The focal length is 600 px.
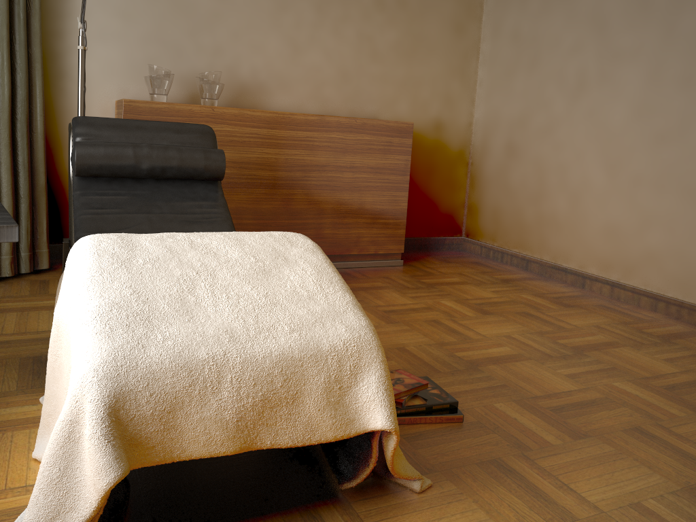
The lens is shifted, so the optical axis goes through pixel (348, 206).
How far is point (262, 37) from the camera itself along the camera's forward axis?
364cm

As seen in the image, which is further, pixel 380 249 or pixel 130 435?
pixel 380 249

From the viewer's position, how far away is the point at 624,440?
166 centimetres

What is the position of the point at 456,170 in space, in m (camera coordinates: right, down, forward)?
(0.79, -0.26, 4.39)

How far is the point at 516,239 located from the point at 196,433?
10.6 feet

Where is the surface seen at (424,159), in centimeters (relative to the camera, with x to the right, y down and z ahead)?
(54, -34, 426)

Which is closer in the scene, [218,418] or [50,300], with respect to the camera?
[218,418]

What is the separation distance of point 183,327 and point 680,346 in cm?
222

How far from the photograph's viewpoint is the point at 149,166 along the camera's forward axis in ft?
7.52

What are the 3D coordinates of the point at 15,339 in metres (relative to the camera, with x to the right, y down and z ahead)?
(-1.17, 0.47, 2.12)

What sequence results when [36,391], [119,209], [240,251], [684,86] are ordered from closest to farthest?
[240,251]
[36,391]
[119,209]
[684,86]

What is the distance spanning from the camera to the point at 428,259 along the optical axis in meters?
4.05

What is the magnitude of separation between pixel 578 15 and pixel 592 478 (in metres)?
2.84

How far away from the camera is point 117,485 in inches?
48.5

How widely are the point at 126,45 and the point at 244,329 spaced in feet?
8.51

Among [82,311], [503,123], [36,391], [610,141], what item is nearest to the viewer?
[82,311]

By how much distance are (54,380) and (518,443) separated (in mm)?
1180

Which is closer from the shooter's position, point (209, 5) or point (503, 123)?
point (209, 5)

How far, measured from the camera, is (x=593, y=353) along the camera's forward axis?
2.38m

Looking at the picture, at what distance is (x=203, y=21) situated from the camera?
137 inches

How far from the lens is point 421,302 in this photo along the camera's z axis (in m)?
2.95

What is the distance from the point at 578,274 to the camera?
351 centimetres

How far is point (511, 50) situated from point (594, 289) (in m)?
1.68
